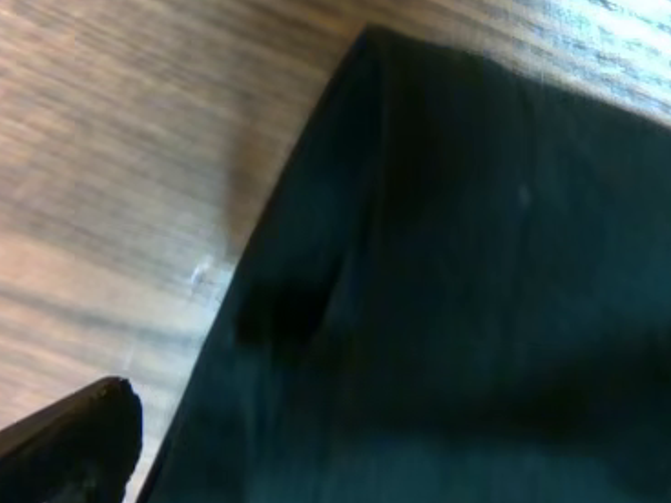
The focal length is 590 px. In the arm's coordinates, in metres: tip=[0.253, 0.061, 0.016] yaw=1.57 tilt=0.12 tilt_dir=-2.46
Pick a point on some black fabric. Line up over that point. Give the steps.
Black fabric: at (524, 265)
Spot straight below the gripper: (431, 329)
Offset right in the image: about 0.018 m
Offset up in the image: about 0.015 m
Image right, in the arm's axes = (cos(yaw), sin(yaw)) = (cos(1.57), sin(1.57)) = (0.001, 1.000)
Image up, in the arm's axes = (-sin(yaw), cos(yaw)) = (-1.000, 0.001)
Move = offset right * image right + offset up * image up = 0.018 * (0.001, 1.000) + 0.015 * (-1.000, 0.001) = (-0.015, 0.018) m
New position = tip + move = (0.253, 0.061) + (-0.015, 0.018) = (0.238, 0.079) m
Distance to move = sqrt((-0.015)^2 + 0.018^2) = 0.023 m
Lined up before the move (within 0.02 m)? 0.023 >= 0.02, so no
